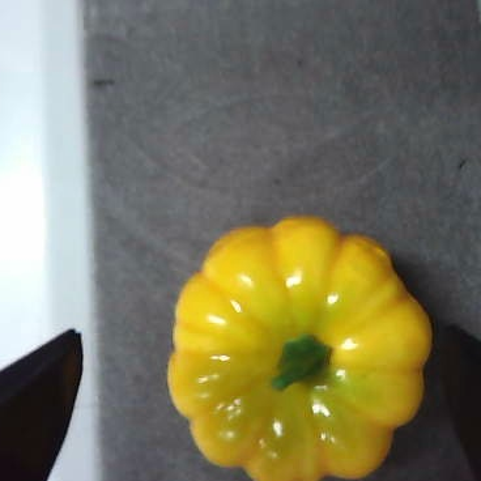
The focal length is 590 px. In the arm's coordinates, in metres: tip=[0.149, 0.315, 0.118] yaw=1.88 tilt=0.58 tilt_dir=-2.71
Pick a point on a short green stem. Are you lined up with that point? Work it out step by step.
Short green stem: pixel (305, 357)
Where the gripper would land: (274, 343)
Offset right in the picture ~ 0.008 m
Offset up in the picture ~ -0.004 m
Picture right, in the arm's axes = (cos(yaw), sin(yaw)) = (cos(1.88), sin(1.88)) = (-0.304, 0.953)
Picture up, in the arm's axes = (-sin(yaw), cos(yaw)) = (-0.953, -0.304)
Move = offset right * picture right + offset up * picture up = 0.008 * (-0.304, 0.953) + (-0.004) * (-0.953, -0.304) = (0.001, 0.009) m
Goal = tip + move = (0.149, 0.315) + (0.001, 0.009) = (0.150, 0.324) m
Length of the move = sqrt(0.001**2 + 0.009**2) = 0.009 m
Lined up (within 0.02 m)? 0.009 < 0.02, so yes
